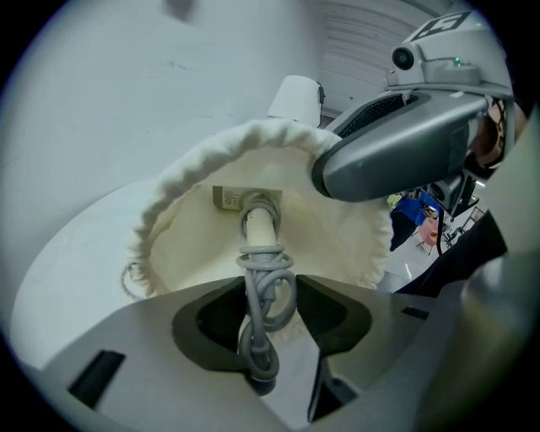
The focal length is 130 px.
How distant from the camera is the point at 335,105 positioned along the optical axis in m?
2.847

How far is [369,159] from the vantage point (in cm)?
3.6

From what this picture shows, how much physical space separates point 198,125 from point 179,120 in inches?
3.01

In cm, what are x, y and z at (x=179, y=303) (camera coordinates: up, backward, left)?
(-4.4, -4.8, 4.5)

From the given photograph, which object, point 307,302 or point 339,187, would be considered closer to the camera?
point 339,187

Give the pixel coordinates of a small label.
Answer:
(225, 198)

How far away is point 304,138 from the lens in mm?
46

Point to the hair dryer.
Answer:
(258, 224)

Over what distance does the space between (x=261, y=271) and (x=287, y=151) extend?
0.270 feet

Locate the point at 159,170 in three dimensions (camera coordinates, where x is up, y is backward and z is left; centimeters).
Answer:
(13.5, -29.4, 33.0)

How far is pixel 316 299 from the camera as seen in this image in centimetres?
6.8

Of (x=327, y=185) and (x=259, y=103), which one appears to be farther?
(x=259, y=103)

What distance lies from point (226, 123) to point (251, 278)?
58.6 cm

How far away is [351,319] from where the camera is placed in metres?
0.039

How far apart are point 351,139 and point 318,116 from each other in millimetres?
491

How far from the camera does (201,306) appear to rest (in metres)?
0.049

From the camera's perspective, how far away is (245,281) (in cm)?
8.9

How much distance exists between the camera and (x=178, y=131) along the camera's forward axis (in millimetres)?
295

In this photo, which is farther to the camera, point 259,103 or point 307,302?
point 259,103
